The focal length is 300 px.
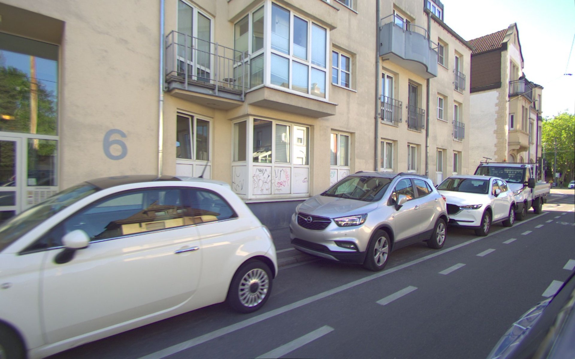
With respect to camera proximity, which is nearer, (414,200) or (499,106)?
(414,200)

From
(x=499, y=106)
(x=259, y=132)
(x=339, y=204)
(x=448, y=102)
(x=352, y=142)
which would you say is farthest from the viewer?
(x=499, y=106)

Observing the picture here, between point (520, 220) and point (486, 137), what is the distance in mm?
14809

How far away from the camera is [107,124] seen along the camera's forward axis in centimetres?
582

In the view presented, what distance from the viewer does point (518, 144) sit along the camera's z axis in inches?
890

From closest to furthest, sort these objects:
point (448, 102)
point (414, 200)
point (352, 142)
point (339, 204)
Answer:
point (339, 204) → point (414, 200) → point (352, 142) → point (448, 102)

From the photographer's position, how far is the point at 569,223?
10.1 meters

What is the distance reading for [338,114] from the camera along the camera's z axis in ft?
32.4

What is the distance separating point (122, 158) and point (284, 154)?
4.29m

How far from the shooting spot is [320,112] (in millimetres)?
8827

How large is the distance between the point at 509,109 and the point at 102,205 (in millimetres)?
27844

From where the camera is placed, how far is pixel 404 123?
501 inches

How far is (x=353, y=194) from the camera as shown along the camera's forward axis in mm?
5764

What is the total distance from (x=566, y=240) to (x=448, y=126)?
31.2ft

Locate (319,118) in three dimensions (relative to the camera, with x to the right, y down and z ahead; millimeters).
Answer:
(1113, -1727, 9287)

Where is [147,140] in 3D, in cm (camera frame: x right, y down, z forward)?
(-296, -75, 648)

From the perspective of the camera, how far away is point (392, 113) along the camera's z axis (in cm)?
1200

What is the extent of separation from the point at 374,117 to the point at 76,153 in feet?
31.0

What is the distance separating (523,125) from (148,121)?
87.6 ft

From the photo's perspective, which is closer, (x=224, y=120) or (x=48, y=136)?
(x=48, y=136)

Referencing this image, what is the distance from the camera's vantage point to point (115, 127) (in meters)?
5.95

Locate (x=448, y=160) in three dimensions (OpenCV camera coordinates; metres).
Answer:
(8.80, -0.82, 15.83)

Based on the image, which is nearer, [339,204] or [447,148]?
[339,204]
